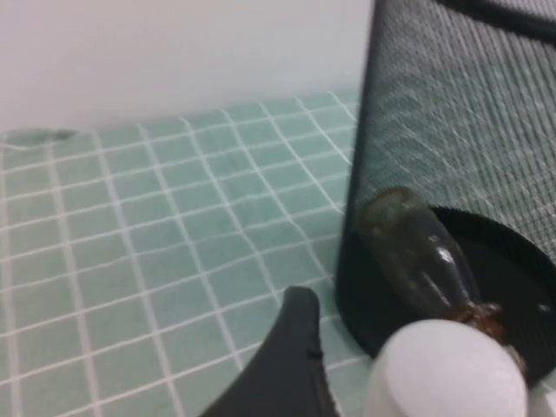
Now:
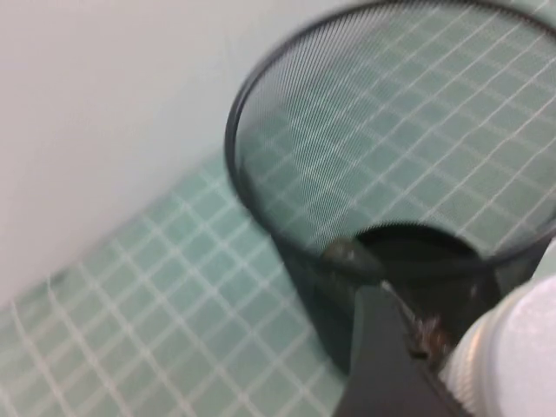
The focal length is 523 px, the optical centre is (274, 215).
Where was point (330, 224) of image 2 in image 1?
hidden
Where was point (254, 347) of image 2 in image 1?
[251, 269]
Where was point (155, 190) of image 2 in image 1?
[209, 94]
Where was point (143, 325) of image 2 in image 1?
[135, 205]
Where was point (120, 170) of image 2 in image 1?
[188, 44]
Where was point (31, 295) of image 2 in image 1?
[27, 137]
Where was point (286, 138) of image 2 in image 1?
hidden
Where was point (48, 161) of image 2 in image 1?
out of view
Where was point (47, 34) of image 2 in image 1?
out of view
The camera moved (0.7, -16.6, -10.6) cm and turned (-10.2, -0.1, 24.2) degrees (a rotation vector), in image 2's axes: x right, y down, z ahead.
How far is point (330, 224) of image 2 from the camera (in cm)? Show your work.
Same point in image 1: hidden, so can't triangulate
Estimated depth ≈ 61.8 cm
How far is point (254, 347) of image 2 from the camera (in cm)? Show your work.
Same point in image 1: (251, 269)
Lens distortion: small
Corrected for the turn = (251, 269) rotated by (10.2, 0.1, -24.2) degrees = (257, 183)
Shift in y = 183 - 347 = -164 px
Pixels from centre = 183 - 215 = -32 px
Depth = (focal length * move down - pixels from centre * move ahead) / shift = (523 * (-16.6) - (-32) * (-10.6)) / (-164) = (-8681.8 - 339.2) / (-164) = -9021 / (-164) = 55.0 cm
